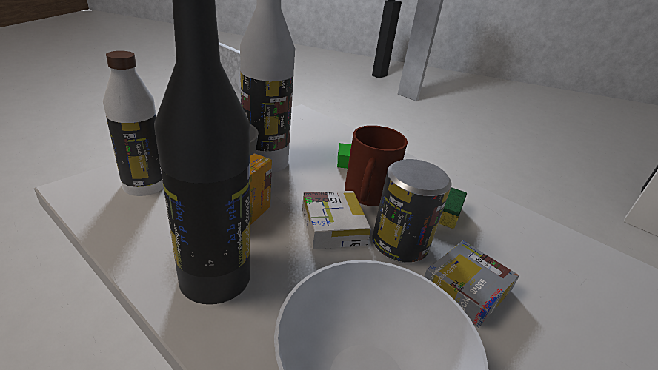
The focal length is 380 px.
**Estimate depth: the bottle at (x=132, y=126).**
0.47 meters

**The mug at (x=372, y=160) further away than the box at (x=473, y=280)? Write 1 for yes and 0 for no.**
1

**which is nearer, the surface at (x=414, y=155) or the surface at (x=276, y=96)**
The surface at (x=276, y=96)

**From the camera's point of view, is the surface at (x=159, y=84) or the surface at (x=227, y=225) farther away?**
The surface at (x=159, y=84)

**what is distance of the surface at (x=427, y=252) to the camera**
0.48 meters

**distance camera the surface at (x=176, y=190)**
0.32 meters

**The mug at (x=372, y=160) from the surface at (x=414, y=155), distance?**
1.71 meters

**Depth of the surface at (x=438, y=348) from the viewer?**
0.35 meters

